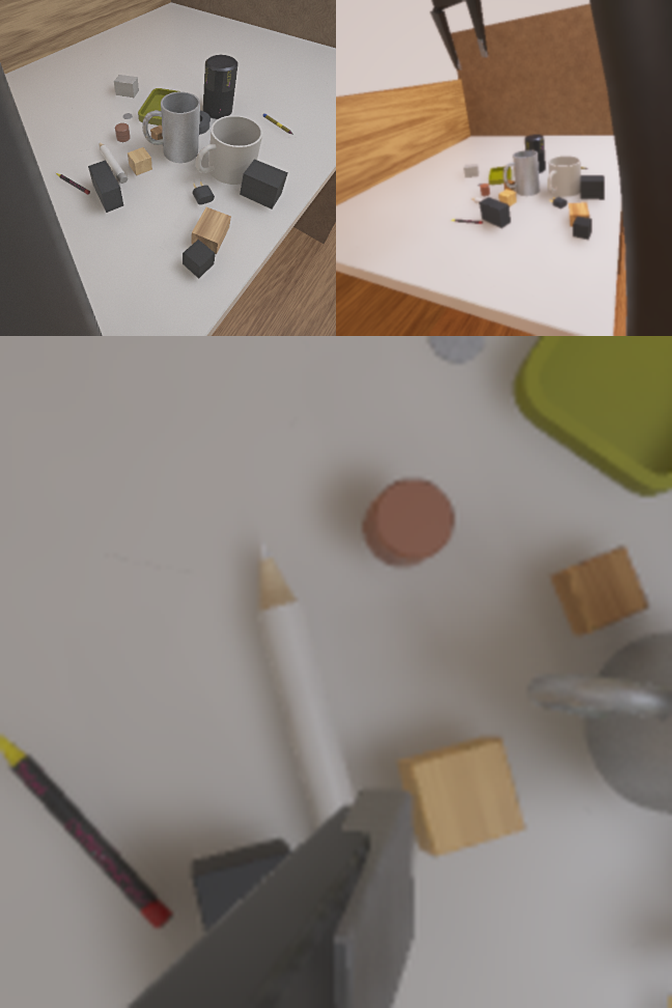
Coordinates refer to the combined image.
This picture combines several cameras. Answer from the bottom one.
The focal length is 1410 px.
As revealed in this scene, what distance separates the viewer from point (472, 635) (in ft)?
1.718

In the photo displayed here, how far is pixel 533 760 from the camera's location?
1.721 ft

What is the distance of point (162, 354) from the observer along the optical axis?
0.515 meters

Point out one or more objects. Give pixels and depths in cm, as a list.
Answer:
- marker [299,691]: 50.1 cm
- pen [82,833]: 50.0 cm
- block [460,796]: 48.8 cm
- cylinder [408,523]: 49.2 cm

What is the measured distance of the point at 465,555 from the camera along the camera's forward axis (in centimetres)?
52.4

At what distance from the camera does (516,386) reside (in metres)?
0.522

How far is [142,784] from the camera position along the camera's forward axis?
0.510 metres
